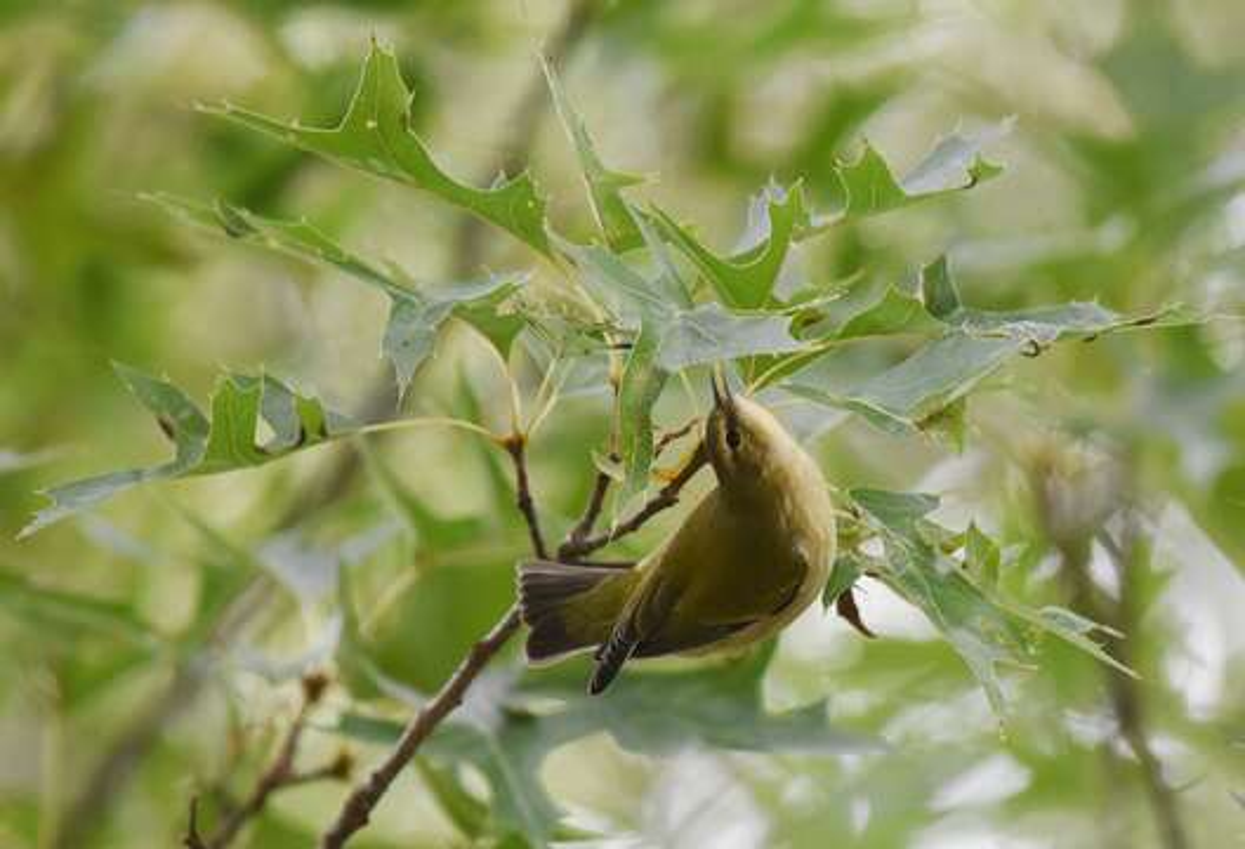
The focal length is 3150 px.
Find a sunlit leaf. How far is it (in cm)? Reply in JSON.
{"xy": [385, 279], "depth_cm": 83.8}
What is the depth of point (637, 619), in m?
0.87
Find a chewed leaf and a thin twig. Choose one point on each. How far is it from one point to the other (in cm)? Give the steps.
Chewed leaf: at (958, 350), depth ≈ 83.7 cm
Thin twig: at (642, 512), depth ≈ 84.4 cm
Offset across the image ≈ 9.4 cm
Depth offset = 84.4 - 83.7 = 0.7 cm
Straight-line distance = √(offset across the image² + depth offset²) = √(9.4² + 0.7²) = 9.4 cm
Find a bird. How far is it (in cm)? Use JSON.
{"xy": [699, 560], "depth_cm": 85.3}
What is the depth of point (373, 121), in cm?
85.2
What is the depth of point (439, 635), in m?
1.14
